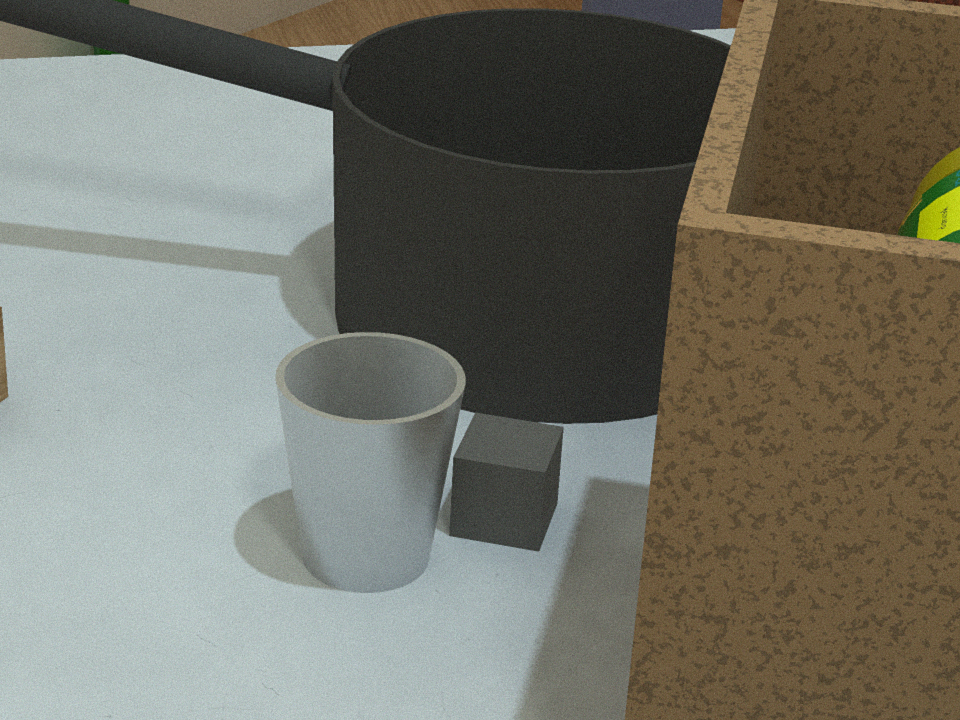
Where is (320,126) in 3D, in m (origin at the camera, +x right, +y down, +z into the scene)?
(-0.089, -0.131, 1.108)

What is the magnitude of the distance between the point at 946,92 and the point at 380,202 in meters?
0.26

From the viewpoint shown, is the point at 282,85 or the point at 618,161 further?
the point at 618,161

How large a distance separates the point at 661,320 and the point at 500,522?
0.13m

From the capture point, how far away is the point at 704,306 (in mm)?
487

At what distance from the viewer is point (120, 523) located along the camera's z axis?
748 mm

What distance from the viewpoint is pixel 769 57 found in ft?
2.08

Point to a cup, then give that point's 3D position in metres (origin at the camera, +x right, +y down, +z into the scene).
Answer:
(368, 465), at (-0.038, 0.036, 0.681)

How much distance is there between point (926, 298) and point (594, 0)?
2157mm

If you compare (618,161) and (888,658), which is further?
(618,161)

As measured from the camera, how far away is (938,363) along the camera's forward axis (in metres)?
0.48

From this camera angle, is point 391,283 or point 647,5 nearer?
point 391,283

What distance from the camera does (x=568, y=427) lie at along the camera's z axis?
82.8cm

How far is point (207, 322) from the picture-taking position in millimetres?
894

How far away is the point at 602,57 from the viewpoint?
95.3 centimetres

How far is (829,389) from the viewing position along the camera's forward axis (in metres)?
0.49

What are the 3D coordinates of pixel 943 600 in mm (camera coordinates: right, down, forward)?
(120, 62, 511)

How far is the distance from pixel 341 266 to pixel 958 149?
348 millimetres
